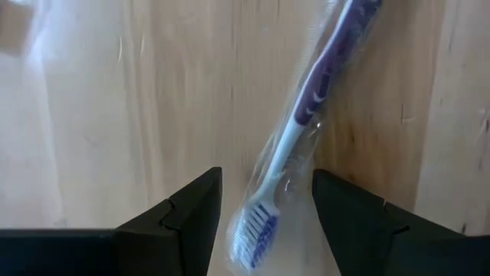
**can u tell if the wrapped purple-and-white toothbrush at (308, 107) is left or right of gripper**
right

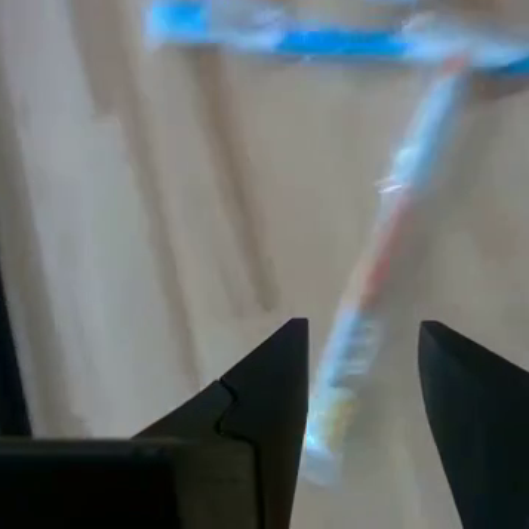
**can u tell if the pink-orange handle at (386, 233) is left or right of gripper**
right

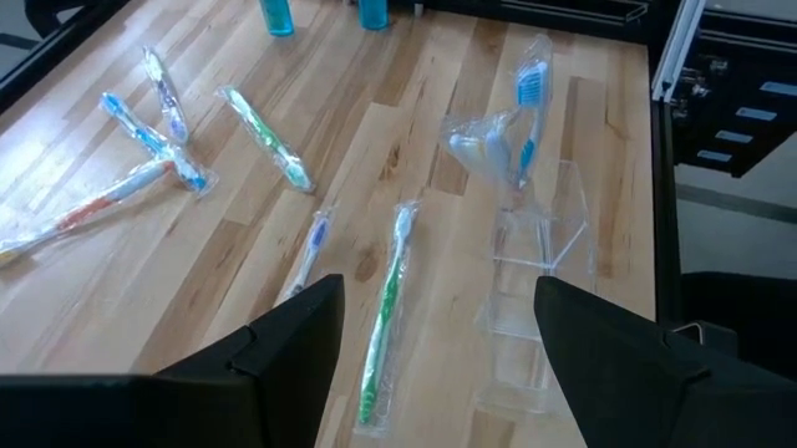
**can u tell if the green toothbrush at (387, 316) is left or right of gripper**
left

